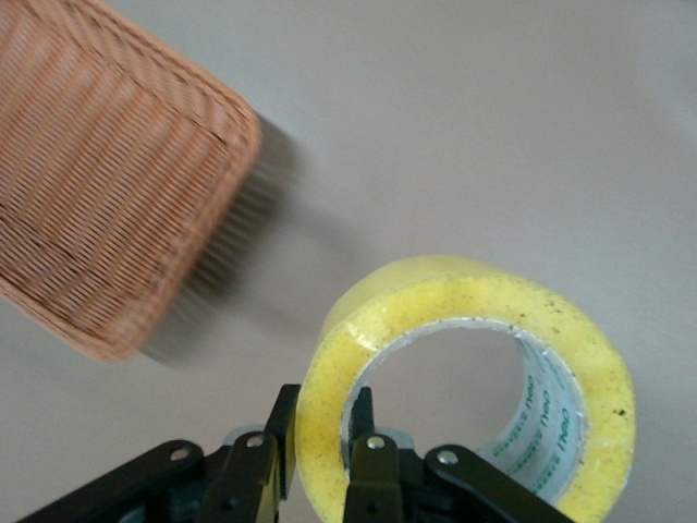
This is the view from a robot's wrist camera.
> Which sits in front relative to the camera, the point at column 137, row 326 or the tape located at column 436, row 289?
the tape located at column 436, row 289
